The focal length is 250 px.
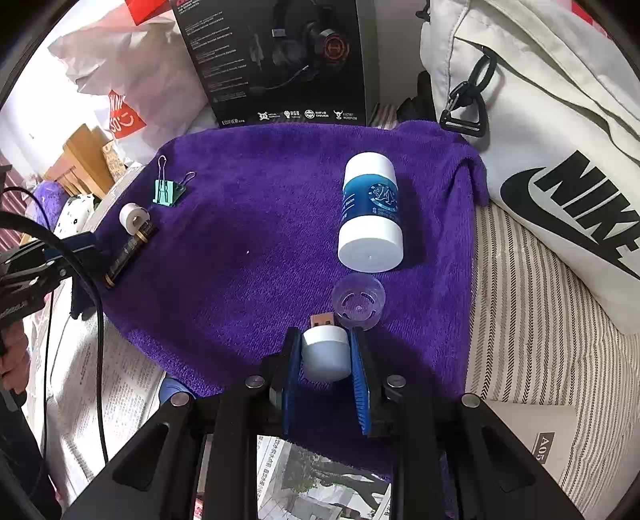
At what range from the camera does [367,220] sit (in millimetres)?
121

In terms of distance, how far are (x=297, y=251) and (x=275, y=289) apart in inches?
1.17

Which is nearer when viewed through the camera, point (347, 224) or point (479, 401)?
point (479, 401)

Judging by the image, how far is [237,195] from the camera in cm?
20.0

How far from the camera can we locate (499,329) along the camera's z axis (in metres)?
0.121

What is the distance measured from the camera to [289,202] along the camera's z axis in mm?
184

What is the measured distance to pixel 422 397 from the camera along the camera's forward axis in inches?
2.73

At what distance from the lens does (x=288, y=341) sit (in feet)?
0.345

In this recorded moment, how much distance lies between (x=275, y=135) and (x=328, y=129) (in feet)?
0.172

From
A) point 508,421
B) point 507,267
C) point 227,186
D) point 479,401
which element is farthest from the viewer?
point 227,186

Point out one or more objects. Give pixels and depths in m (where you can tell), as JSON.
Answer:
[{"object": "blue-and-white balm tube", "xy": [370, 212], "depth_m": 0.124}, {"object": "small white USB lamp", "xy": [325, 352], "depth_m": 0.106}, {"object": "purple towel", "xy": [260, 224], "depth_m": 0.177}, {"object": "grey Nike bag", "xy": [560, 140]}, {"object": "clear plastic cap", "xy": [359, 302]}, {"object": "striped cloth", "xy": [540, 320]}]

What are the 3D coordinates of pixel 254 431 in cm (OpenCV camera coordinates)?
(-2.2, 4.9, 6.3)

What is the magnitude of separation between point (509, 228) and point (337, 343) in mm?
161

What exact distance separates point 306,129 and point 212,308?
0.163m

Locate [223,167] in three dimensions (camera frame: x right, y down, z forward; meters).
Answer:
(-0.108, -0.111, 0.226)

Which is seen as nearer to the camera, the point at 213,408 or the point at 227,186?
the point at 213,408

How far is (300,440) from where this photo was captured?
99 mm

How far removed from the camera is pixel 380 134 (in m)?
0.167
